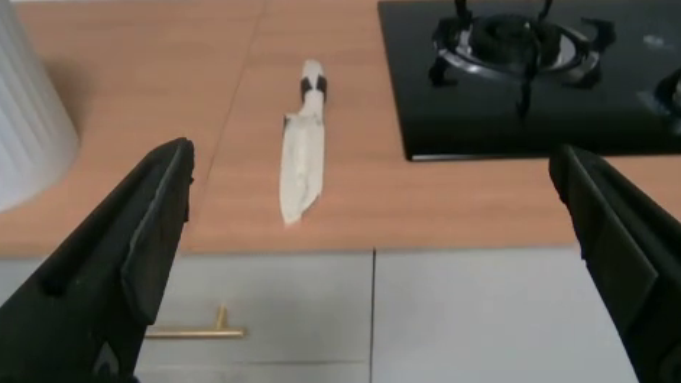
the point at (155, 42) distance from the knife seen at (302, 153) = 37 cm.
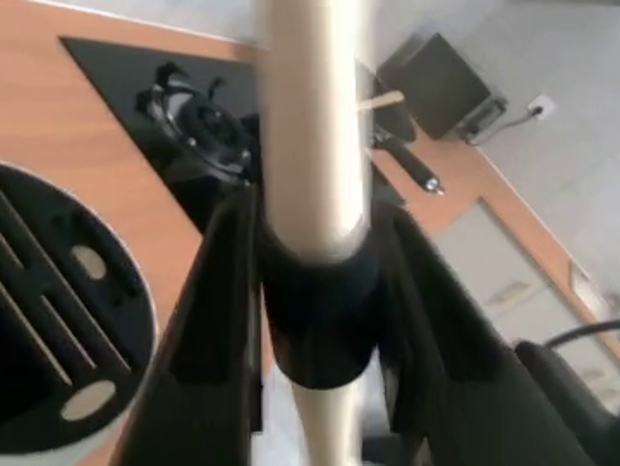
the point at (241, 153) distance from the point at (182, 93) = 13 cm.
